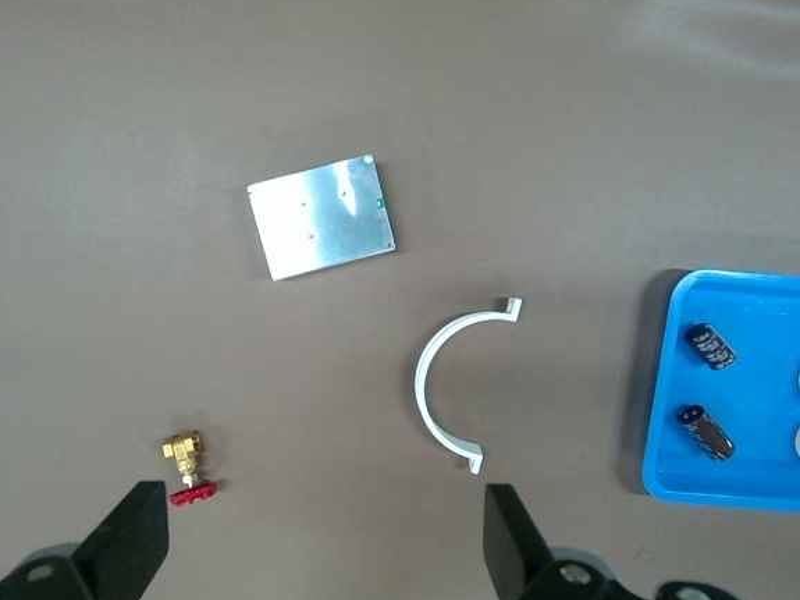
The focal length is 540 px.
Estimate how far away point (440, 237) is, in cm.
58.9
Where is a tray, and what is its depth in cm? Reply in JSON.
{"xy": [752, 397], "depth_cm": 61.7}
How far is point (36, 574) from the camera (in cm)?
10.3
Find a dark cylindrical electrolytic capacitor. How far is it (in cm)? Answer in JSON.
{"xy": [696, 421], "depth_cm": 59.0}
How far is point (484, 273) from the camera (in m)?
0.595
